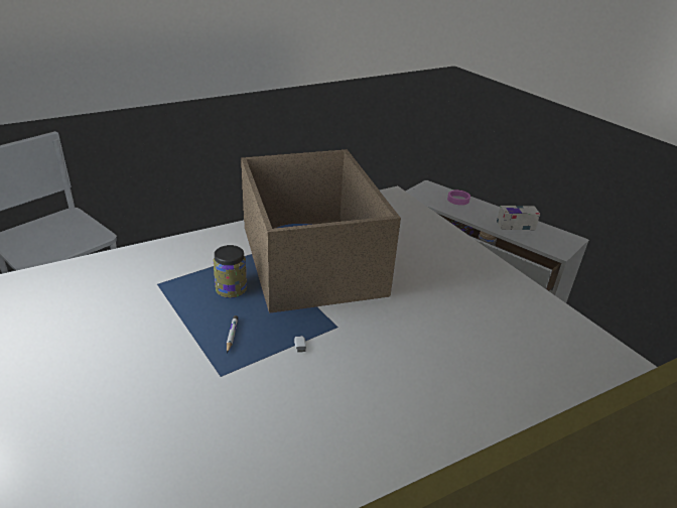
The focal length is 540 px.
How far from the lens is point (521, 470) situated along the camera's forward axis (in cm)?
46.1

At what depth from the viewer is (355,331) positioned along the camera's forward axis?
1225 mm

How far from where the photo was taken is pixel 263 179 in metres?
1.498

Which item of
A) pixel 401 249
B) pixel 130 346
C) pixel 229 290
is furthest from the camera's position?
pixel 401 249

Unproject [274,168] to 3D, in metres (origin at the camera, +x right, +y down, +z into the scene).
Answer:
(-0.177, -0.235, 1.490)

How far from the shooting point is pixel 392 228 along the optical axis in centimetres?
122.8

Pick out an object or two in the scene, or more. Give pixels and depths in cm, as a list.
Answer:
- jar [230,271]: 124.8 cm

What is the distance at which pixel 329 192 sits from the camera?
62.24 inches

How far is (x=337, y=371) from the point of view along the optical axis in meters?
1.117

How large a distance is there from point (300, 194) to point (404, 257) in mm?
345

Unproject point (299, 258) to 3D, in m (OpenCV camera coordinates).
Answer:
(-0.086, 0.010, 1.199)

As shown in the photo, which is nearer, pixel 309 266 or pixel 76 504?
pixel 76 504

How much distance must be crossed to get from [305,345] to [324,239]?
233 millimetres

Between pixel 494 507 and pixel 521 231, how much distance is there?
5.899 ft

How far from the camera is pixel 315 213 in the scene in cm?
160.6

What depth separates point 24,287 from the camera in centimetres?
128.2

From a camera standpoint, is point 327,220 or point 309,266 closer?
point 309,266

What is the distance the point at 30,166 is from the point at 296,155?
5.102ft
